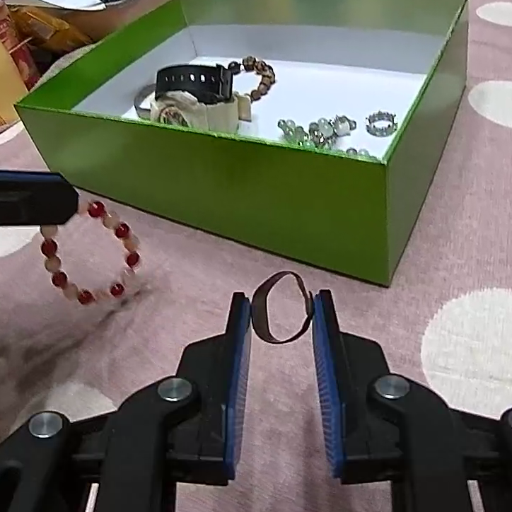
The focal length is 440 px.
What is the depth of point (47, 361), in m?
0.193
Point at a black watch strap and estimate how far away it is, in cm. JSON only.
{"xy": [210, 84], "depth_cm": 26.9}
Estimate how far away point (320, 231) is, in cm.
19.1
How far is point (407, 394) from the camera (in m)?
0.077
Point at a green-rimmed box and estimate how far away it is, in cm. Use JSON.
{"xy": [344, 49], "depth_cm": 34.9}
